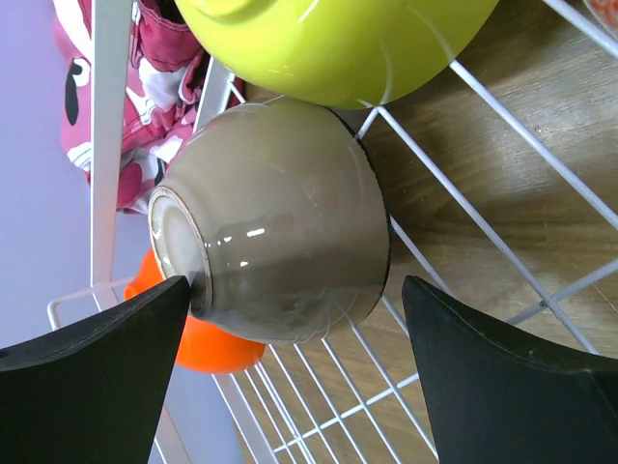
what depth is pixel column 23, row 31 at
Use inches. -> 14.8 in
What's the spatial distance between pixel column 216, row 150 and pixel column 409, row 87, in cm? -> 6.8 cm
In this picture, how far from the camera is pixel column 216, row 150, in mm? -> 132 mm
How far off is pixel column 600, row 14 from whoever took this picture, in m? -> 0.072 m
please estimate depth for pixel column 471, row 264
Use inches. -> 6.7 in
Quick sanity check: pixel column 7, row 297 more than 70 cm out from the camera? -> nope
